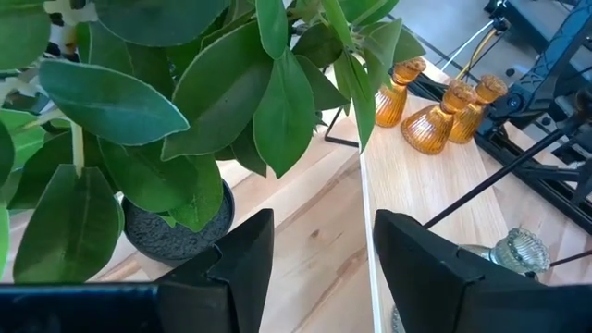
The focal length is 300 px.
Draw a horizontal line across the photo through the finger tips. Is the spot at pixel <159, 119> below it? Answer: no
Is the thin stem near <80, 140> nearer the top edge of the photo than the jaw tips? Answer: yes
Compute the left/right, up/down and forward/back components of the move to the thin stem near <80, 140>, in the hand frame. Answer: left: 3.1 inches; up: 1.3 inches; back: 0.3 inches
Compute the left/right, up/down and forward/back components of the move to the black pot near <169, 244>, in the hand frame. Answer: left: 6.0 inches; down: 5.3 inches; forward: 7.2 inches
